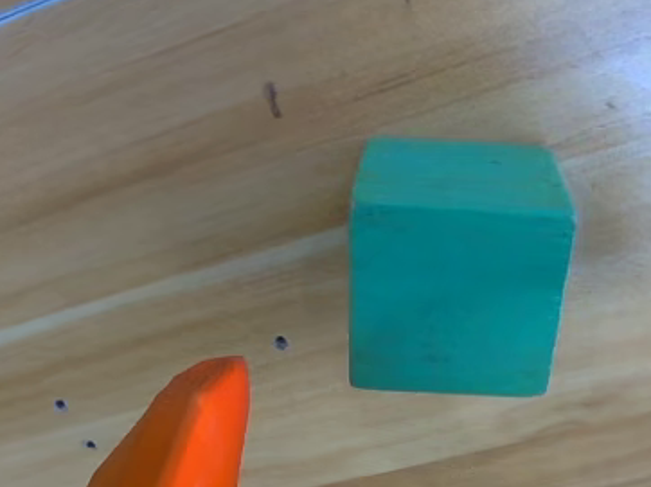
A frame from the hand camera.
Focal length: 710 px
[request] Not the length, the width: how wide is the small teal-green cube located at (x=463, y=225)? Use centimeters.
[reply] 3.9 cm
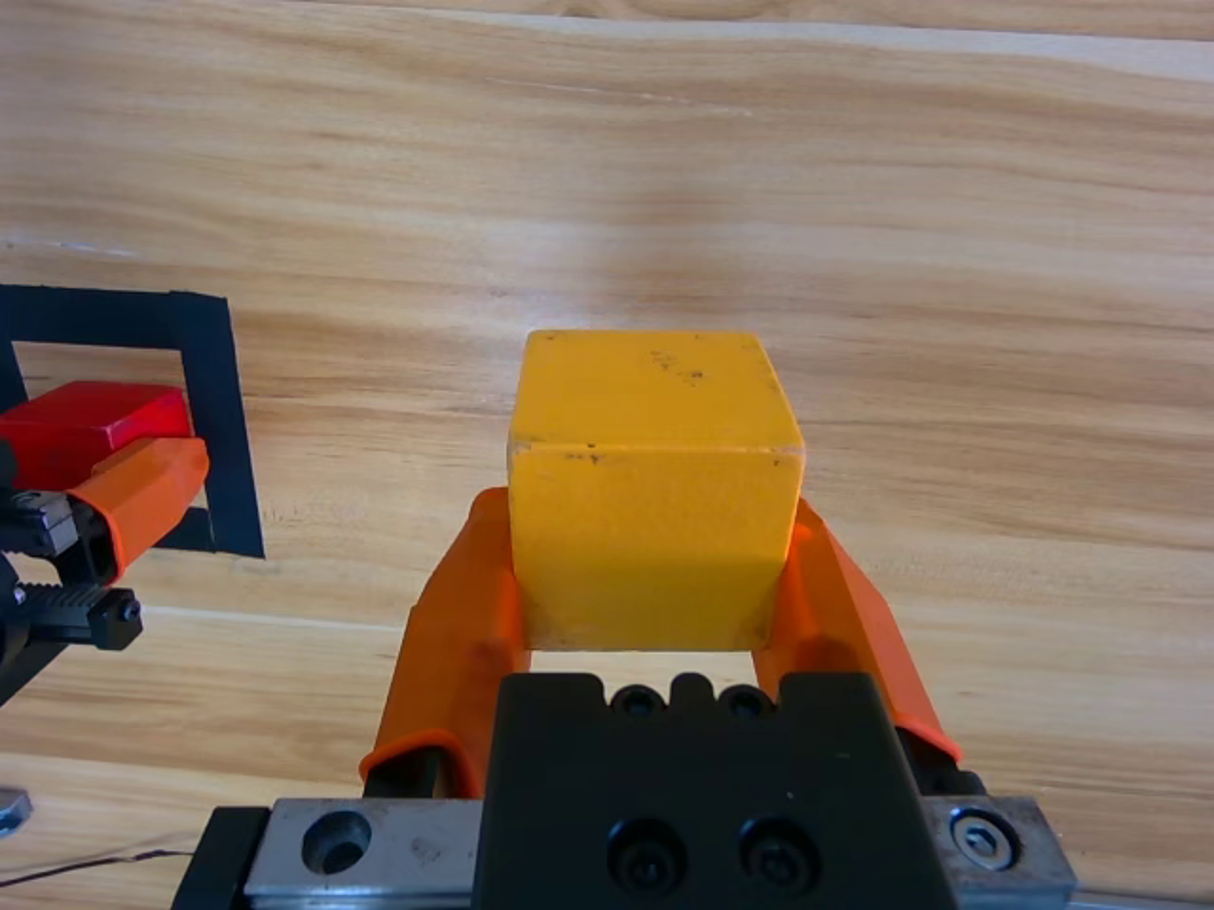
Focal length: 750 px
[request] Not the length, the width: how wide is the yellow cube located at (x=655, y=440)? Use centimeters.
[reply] 4.3 cm
